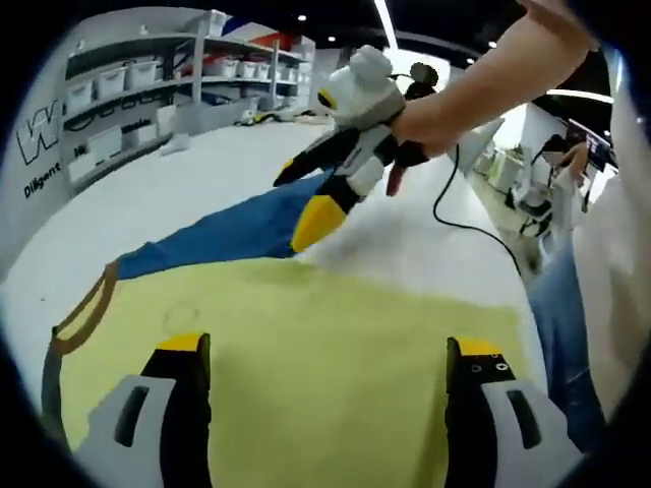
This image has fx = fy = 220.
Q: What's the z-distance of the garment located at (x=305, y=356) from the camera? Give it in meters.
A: Close to 0.126 m.
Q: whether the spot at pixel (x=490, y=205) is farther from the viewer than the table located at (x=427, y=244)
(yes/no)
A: yes
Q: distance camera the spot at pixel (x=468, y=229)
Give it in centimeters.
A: 27.7 cm, roughly.
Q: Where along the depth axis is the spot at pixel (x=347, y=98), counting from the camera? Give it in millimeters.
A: Roughly 167 mm.
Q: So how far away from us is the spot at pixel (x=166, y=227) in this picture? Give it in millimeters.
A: That's 224 mm.
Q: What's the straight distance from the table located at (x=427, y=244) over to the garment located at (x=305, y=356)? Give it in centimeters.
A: About 18.6 cm apart.
